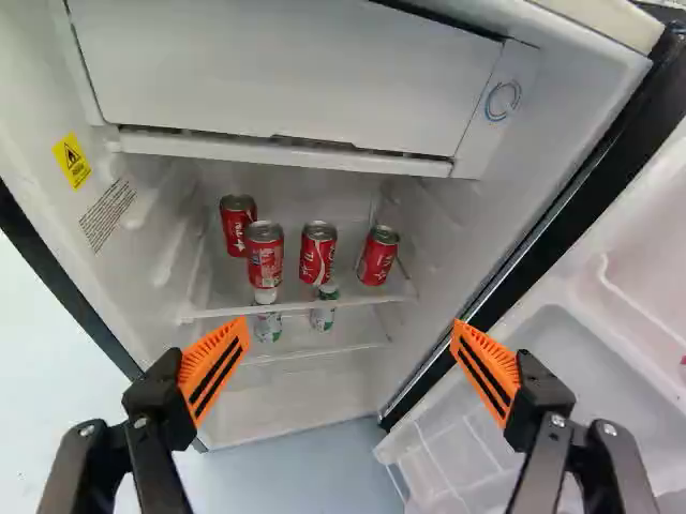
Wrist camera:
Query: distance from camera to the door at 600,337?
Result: 19.3 cm
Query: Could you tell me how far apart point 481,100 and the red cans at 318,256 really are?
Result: 28.6 cm
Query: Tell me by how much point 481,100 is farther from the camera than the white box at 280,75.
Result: 5.9 cm
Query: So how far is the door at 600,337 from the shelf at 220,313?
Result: 43.9 cm
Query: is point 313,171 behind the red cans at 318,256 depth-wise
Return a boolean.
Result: true
